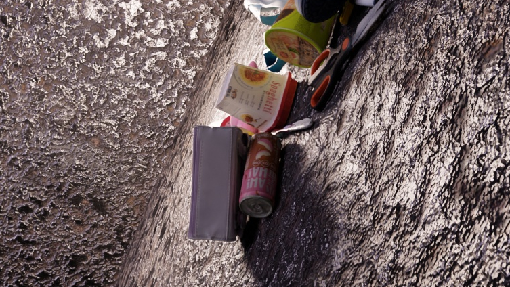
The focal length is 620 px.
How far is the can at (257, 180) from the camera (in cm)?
104.6
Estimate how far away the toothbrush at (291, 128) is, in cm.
105.2
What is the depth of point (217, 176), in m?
1.065
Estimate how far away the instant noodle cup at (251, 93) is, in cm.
117.7
